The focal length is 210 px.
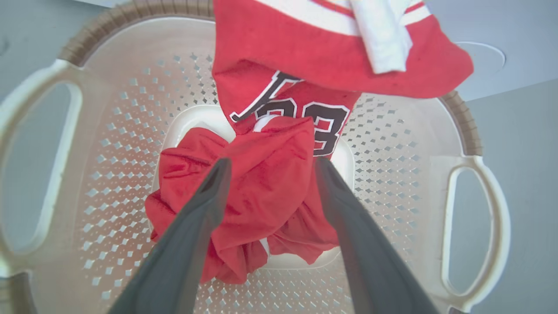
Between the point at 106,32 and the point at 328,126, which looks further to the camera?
the point at 328,126

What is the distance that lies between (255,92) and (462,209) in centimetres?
39.8

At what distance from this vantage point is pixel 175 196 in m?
0.220

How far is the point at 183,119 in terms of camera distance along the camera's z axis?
275mm

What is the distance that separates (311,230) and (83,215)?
0.215 metres

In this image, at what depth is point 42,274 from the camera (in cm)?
12.4

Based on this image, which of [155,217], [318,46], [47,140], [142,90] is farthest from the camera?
[47,140]

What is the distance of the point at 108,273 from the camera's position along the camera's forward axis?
175mm

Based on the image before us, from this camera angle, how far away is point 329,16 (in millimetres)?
124

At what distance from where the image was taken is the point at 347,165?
11.86 inches

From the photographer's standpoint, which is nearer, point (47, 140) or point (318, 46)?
point (318, 46)

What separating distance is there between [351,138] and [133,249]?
0.279 meters

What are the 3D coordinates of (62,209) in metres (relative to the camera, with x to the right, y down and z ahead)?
(-0.150, 0.041, 0.142)

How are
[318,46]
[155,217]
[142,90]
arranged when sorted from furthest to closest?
[155,217] > [142,90] > [318,46]

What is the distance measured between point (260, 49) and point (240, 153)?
0.301 feet

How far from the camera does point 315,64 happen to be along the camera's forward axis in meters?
0.136

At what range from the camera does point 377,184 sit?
25.9 cm

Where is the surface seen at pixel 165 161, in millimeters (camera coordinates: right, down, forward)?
(-124, 12, 235)

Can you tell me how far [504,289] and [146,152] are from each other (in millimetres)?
596

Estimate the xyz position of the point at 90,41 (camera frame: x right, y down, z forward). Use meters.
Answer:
(-0.120, -0.070, 0.131)

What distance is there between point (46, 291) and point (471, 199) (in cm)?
52.6

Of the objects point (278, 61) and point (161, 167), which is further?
point (161, 167)

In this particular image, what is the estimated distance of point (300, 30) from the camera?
0.409 feet
